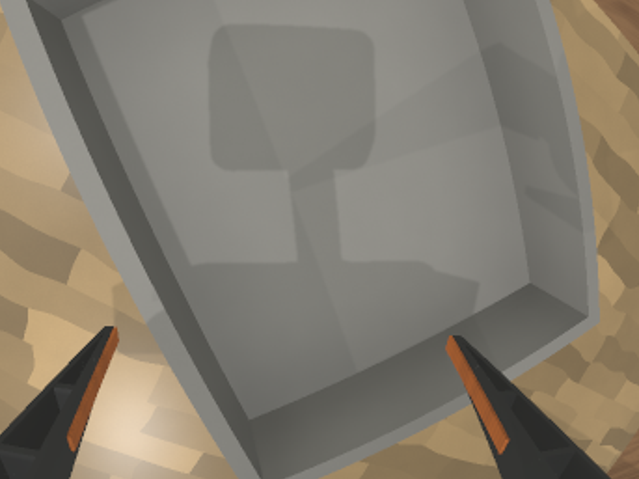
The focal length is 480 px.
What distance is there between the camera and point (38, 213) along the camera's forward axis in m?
0.15

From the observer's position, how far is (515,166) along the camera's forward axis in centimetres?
18.7

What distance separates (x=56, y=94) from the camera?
0.334ft

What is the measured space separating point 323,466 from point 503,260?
0.384ft

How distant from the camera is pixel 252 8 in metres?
0.15

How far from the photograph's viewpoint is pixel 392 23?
161mm

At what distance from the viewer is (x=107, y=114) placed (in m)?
0.14

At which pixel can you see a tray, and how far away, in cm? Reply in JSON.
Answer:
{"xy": [321, 153], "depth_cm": 16.7}

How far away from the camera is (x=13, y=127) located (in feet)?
0.45

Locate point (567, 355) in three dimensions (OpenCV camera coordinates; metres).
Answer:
(0.141, 0.063, 0.239)

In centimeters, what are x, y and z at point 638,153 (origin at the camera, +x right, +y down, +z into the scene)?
(17.5, -4.6, 21.7)

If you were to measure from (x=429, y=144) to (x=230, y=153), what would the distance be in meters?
0.08

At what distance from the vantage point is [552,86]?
0.14 metres
